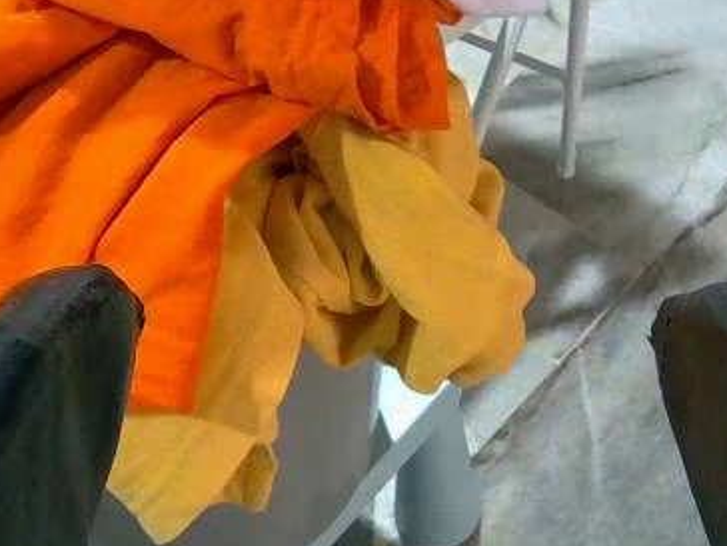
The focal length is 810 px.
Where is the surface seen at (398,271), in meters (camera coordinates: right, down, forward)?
(0.011, 0.000, 0.259)

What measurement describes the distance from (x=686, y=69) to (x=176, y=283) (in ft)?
4.187

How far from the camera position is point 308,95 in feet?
0.794

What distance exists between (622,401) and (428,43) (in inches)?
29.72

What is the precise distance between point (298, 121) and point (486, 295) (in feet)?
0.265

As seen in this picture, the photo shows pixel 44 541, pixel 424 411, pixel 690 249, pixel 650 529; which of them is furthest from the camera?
pixel 690 249

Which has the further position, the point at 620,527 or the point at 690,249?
the point at 690,249

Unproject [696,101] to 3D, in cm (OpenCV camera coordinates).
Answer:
(51.5, -26.5, 126.5)

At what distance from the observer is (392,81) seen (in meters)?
0.243

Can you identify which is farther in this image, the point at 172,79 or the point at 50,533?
the point at 172,79

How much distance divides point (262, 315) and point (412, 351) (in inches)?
2.39

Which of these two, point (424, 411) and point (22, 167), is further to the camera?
point (424, 411)

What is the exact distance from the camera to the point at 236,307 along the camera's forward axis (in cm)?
23.6

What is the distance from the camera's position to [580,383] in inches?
36.91

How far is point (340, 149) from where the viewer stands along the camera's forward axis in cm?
25.3

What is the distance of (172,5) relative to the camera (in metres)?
0.247

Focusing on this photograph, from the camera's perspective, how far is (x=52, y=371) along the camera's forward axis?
7.5 cm

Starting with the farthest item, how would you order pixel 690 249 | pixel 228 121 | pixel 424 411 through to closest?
pixel 690 249, pixel 424 411, pixel 228 121

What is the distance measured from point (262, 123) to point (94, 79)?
5.7cm

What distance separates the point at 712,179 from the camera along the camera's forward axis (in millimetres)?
1153

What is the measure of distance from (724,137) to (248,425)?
3.781 feet

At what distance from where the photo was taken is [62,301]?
85 mm

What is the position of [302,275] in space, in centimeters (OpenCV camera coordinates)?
(-2.0, 0.1, 26.5)
